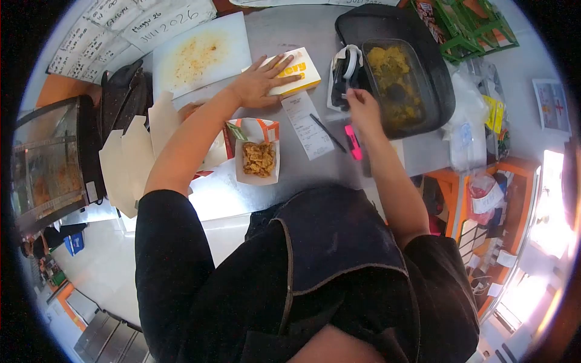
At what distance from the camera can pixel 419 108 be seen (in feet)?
1.551

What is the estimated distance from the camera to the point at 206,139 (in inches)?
11.80

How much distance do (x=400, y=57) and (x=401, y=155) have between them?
0.328 meters

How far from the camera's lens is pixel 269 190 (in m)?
0.524

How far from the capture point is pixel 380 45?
40.3 centimetres

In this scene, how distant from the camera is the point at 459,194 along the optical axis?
0.579 metres

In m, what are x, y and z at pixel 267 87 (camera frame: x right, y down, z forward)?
(-0.062, -0.223, 0.386)

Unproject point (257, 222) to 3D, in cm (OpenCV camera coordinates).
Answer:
(-10.4, 10.9, 50.1)

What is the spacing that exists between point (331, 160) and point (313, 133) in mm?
213

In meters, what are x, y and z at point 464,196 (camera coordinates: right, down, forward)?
(0.752, 0.058, 0.559)

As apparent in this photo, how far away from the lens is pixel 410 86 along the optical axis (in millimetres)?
454

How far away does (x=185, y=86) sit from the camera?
16.89 inches

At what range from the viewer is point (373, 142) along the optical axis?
0.349 meters

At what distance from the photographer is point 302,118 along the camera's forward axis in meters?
0.488

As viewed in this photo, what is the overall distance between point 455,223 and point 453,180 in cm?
20.5
